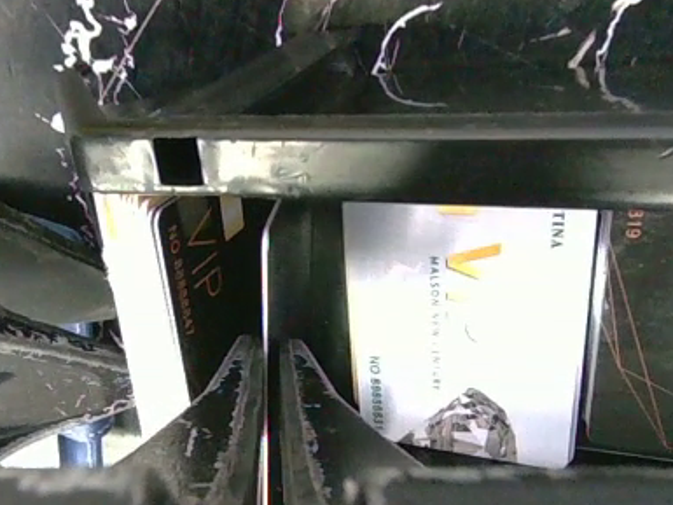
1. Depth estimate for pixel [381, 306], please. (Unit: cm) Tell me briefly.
In this image, the depth of pixel [381, 306] is roughly 16.0 centimeters.
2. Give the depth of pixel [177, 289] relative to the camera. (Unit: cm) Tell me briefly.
From the viewpoint of this photo, pixel [177, 289] is 13.2 centimeters away.
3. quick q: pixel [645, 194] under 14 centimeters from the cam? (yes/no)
Yes.
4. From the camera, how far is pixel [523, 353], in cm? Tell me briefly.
The distance from the camera to pixel [523, 353] is 16.1 centimeters.
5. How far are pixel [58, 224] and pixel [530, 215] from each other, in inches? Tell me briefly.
The 3D distance between pixel [58, 224] and pixel [530, 215] comes to 5.3 inches.
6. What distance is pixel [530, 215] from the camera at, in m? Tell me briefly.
The estimated depth of pixel [530, 215] from the camera is 0.145 meters.
